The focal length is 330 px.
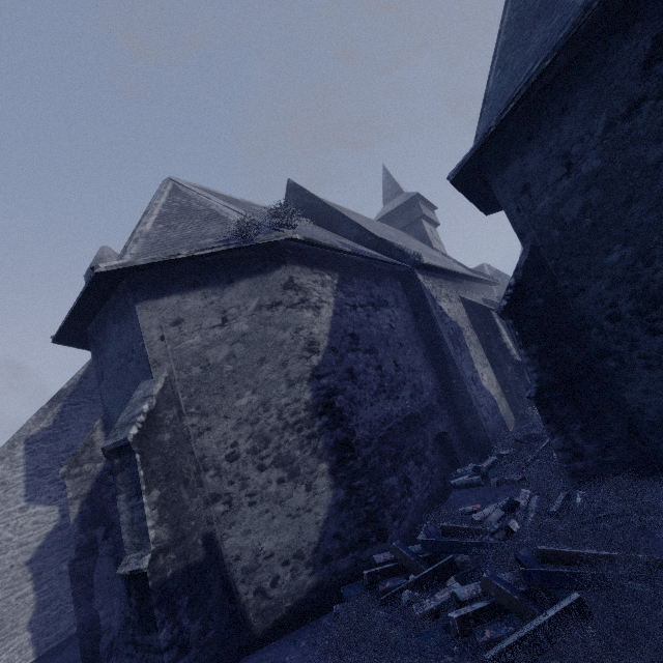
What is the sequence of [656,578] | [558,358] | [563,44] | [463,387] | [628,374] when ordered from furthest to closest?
[463,387]
[558,358]
[628,374]
[563,44]
[656,578]

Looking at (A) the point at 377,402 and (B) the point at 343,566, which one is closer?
(B) the point at 343,566

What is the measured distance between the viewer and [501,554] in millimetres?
5480

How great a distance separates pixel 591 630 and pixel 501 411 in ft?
33.9

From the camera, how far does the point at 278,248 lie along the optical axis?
7617mm

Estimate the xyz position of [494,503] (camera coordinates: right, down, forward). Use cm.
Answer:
(369, 390, 749)

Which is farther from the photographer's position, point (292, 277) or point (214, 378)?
point (292, 277)

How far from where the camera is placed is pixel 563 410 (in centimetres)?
649

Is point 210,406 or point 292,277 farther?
point 292,277

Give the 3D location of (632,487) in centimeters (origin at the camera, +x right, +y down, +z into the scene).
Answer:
(540, 280, 595)

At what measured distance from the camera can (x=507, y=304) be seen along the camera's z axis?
6.93 meters

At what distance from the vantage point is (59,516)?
983 centimetres

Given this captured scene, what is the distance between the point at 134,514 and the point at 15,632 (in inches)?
294

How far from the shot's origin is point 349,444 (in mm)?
6750

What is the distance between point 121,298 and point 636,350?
9.87m

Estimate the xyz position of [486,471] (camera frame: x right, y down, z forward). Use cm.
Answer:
(424, 384, 907)

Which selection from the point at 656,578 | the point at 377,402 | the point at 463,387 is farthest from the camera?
the point at 463,387

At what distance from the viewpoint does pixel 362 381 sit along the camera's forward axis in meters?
7.91

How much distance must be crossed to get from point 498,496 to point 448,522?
1888 mm

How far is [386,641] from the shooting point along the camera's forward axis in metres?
4.25

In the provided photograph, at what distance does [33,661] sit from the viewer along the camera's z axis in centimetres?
836

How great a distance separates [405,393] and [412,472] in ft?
6.95

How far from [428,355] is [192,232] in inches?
330
